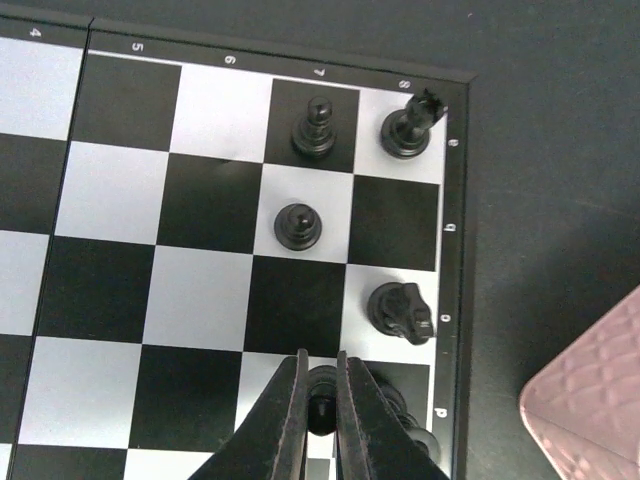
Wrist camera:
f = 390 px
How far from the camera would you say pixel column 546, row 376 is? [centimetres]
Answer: It's roughly 14.7cm from the lens.
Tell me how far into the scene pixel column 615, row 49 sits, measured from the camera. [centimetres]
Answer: 17.3cm.
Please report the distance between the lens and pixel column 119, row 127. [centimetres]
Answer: It's roughly 13.0cm from the lens.
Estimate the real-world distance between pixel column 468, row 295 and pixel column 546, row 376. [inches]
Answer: Somewhere around 1.9in.
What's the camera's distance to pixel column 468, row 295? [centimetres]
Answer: About 13.7cm from the camera.
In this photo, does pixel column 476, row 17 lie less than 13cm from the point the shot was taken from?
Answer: No
